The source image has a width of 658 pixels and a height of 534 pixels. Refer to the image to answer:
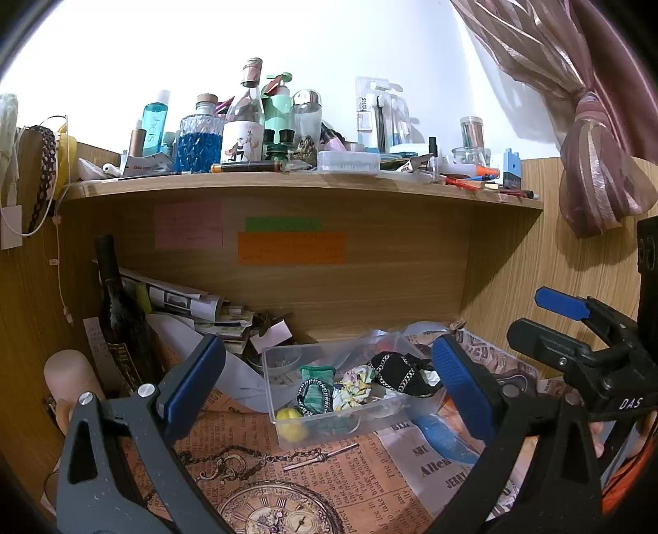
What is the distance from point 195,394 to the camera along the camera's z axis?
0.073 m

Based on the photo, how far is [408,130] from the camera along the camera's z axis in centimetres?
43.4

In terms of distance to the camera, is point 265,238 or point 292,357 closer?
point 292,357

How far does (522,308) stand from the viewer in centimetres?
38.5

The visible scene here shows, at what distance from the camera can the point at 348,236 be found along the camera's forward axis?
49.4 cm

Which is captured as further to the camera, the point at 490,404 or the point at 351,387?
the point at 351,387

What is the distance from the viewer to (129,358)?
0.746ft

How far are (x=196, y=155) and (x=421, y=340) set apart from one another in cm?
60.1

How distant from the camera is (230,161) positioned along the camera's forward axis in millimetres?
254

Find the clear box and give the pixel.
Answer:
(283, 365)

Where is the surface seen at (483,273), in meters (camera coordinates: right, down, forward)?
(0.356, 0.018, 0.504)

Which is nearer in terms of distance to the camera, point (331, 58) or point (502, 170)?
point (502, 170)

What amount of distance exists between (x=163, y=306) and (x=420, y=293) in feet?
1.708

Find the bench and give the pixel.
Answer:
(329, 485)

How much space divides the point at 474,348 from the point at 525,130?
52.2 centimetres

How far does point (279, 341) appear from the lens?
17.01 inches

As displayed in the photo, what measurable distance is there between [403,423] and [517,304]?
32.1 centimetres

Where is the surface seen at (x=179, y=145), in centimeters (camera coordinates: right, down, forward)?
(-18.2, -14.7, 24.3)

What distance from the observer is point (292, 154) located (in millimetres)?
281
